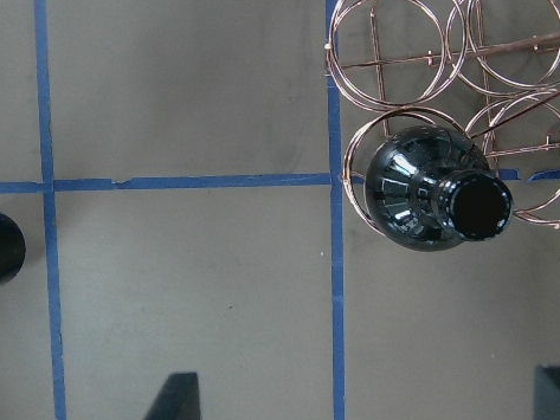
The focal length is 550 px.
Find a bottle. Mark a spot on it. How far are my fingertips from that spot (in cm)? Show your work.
Where the fingertips would meet: at (363, 380), depth ≈ 16.0 cm
Bottle: at (433, 195), depth ≈ 23.2 cm
Ahead = object depth - fingertip depth = 23.2 - 16.0 = 7.2 cm
Right of the fingertips ≈ 3.5 cm
Down from the fingertips ≈ -5.1 cm
Distance = √(ahead² + right² + down²) = √(7.2² + 3.5² + (-5.1)²) = 9.5 cm
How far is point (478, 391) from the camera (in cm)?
47.6
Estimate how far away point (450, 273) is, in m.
0.469
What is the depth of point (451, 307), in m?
0.471
